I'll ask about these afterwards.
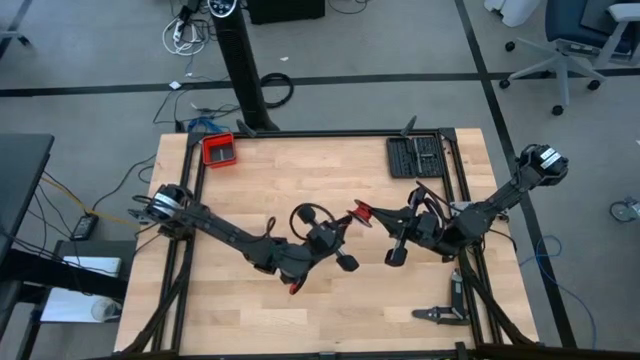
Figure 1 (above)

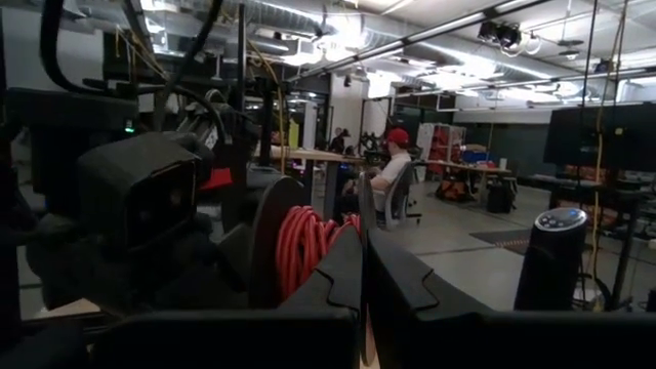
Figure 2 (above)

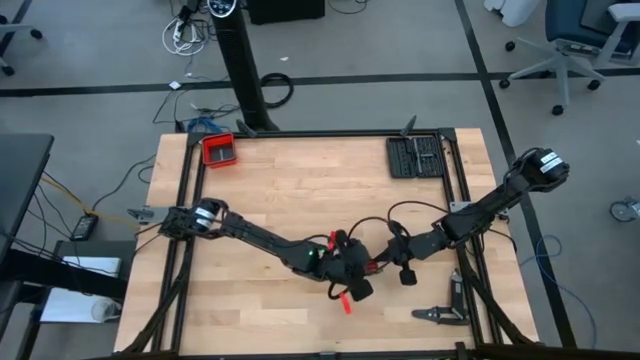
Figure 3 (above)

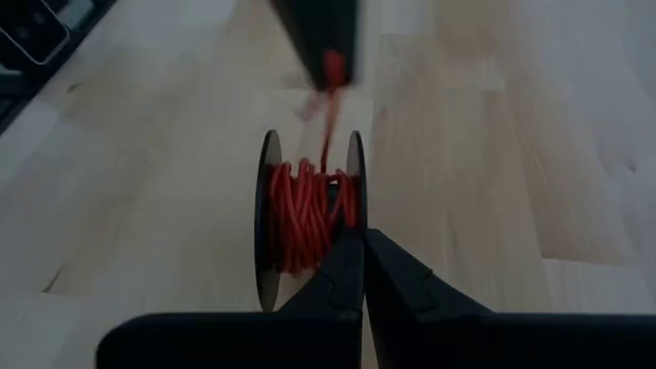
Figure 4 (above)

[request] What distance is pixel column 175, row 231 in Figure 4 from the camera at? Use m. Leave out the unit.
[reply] 0.18
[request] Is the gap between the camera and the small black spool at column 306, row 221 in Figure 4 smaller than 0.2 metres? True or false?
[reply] true
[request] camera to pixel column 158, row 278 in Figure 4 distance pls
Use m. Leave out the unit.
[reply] 0.16
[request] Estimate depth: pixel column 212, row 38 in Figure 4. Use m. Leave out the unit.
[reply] 0.27
